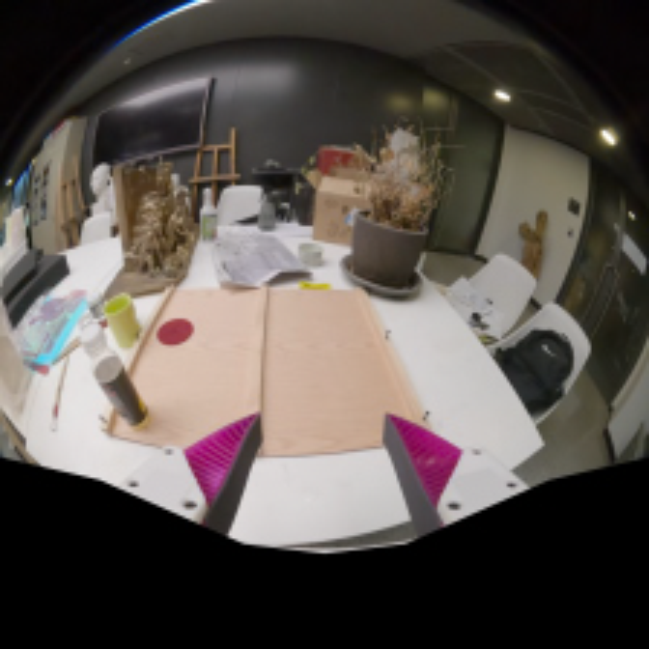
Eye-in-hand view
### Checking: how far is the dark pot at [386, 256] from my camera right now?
0.667 metres, roughly.

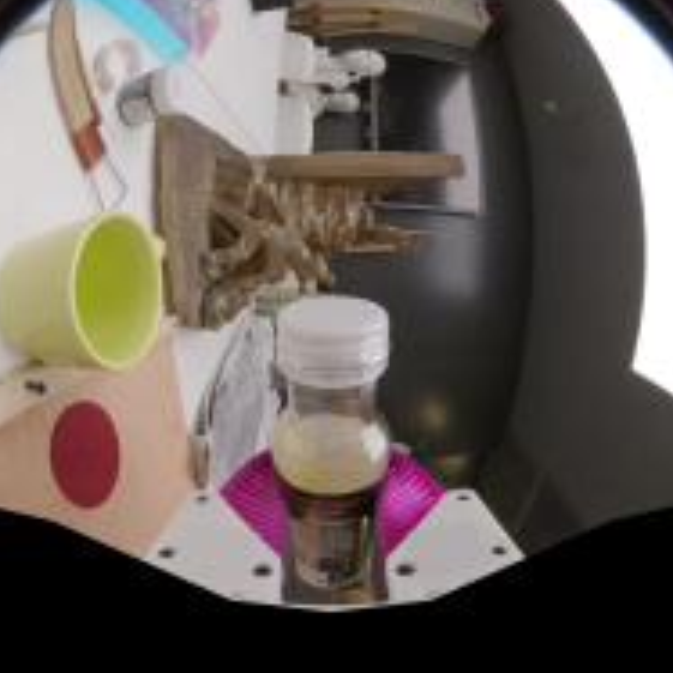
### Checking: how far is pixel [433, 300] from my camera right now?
2.452 metres, roughly.

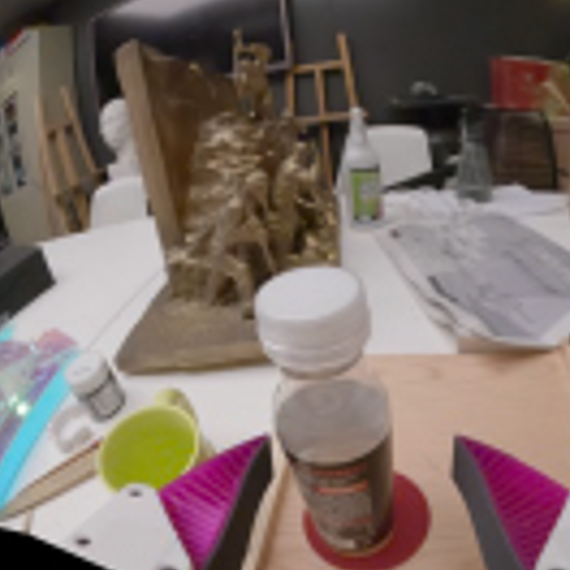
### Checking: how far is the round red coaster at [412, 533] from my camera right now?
0.204 metres, roughly.

